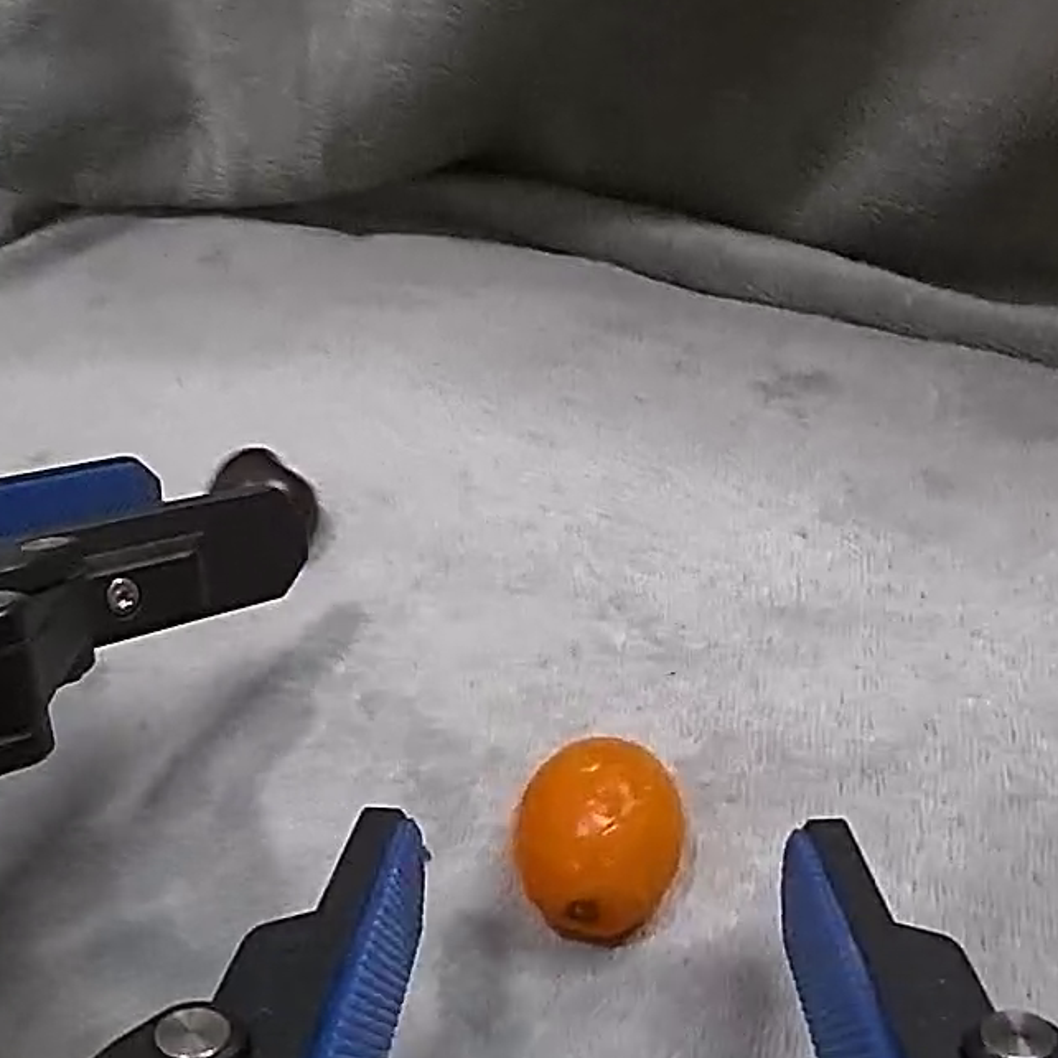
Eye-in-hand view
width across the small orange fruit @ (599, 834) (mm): 23
